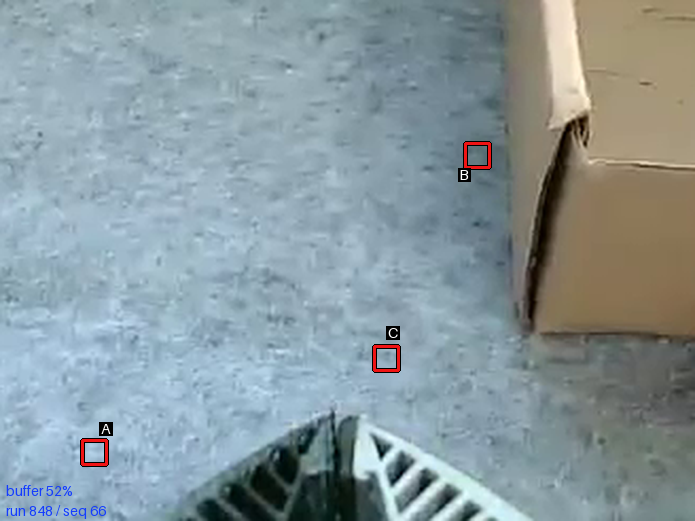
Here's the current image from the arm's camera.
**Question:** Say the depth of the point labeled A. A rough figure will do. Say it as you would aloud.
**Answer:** Twenty centimetres

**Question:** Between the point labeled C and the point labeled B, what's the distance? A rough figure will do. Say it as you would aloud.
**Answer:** Six centimetres

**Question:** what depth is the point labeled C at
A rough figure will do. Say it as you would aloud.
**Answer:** Twenty-one centimetres

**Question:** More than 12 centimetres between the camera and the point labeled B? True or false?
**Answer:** True

